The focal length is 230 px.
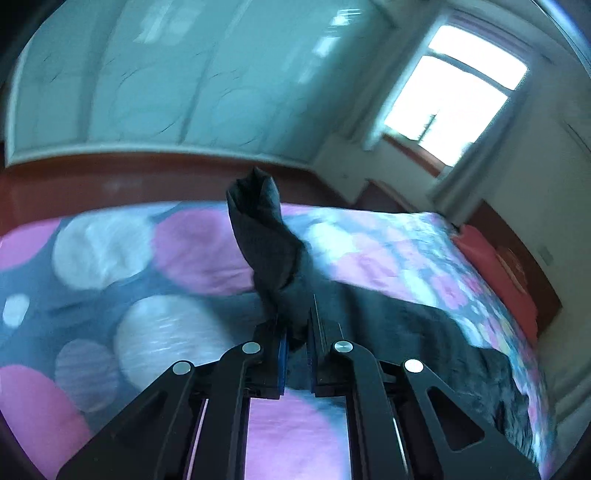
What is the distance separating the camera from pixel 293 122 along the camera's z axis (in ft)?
5.977

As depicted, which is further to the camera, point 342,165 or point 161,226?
point 342,165

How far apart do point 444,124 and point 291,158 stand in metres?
1.544

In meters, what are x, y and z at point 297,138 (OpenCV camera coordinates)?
(-0.019, -1.032, 1.993)

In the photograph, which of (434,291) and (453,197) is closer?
(434,291)

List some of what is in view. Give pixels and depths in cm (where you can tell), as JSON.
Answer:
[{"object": "sleeve", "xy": [262, 239]}, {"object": "pale wardrobe", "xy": [148, 92], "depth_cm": 93.2}]

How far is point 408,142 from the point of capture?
1724 millimetres

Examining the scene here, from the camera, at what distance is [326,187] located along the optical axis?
2279 millimetres

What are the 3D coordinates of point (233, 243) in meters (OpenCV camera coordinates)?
(-0.069, -0.003, 0.232)

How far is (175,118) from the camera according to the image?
1.190 m

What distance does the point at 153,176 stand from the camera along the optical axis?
118.1 cm

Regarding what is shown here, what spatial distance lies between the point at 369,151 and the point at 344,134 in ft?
1.070

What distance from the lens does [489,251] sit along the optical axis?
1.067 metres

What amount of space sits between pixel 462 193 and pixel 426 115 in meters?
0.873

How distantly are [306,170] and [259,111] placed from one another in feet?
3.010

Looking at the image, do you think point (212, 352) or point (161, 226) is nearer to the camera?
point (212, 352)

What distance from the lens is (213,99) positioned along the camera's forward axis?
1.249 metres

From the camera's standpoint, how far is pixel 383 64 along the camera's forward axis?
1.486 m
